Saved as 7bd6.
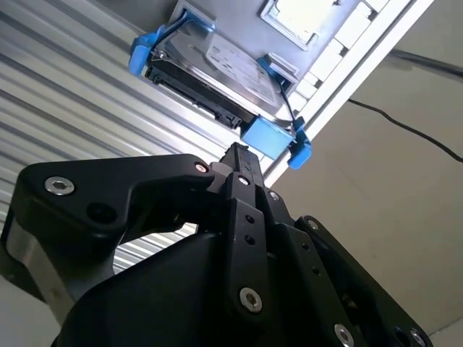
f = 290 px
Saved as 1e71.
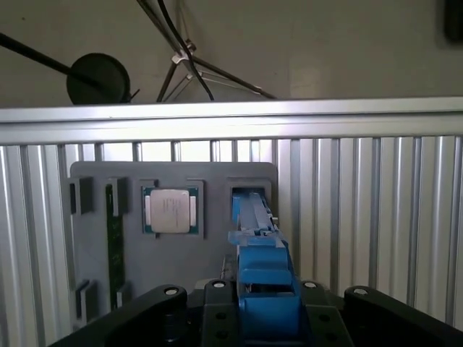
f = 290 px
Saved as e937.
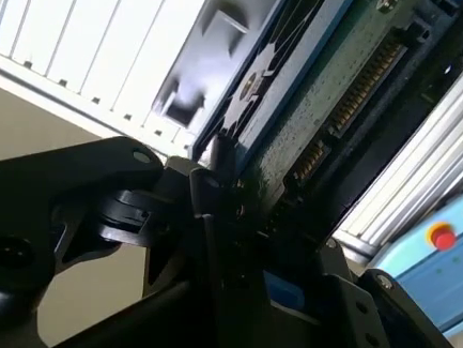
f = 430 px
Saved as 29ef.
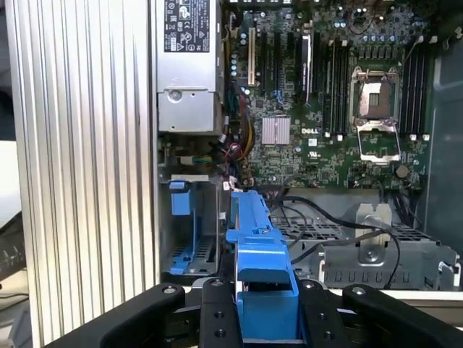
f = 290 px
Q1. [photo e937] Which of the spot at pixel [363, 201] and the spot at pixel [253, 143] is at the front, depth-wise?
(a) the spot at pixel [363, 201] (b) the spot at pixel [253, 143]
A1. b

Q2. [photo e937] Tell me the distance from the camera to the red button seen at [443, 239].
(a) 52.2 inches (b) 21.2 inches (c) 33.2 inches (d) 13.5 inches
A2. b

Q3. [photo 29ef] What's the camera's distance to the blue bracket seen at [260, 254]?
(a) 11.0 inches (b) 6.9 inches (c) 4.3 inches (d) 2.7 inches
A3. c

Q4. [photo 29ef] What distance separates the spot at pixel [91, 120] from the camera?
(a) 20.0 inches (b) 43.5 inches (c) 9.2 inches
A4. a

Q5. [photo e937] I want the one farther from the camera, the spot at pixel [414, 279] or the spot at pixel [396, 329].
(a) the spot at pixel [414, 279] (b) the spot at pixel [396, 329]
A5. a

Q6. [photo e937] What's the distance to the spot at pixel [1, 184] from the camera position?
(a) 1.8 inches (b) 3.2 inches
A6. b

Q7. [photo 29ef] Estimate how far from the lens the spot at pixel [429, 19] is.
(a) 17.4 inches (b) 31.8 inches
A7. a

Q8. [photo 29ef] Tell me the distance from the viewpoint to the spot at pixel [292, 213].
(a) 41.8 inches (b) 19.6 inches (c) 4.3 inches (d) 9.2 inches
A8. b

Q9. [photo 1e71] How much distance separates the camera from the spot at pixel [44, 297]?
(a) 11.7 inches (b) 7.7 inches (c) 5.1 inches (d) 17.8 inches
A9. a

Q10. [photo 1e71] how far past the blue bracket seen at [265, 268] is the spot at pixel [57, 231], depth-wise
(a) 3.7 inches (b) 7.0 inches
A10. b

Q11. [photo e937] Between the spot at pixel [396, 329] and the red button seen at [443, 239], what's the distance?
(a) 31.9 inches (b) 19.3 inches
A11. b

